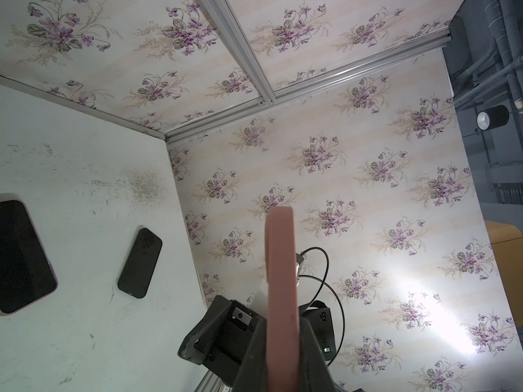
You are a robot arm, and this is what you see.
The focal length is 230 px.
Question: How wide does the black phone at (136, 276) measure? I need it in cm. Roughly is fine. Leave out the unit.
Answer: 7

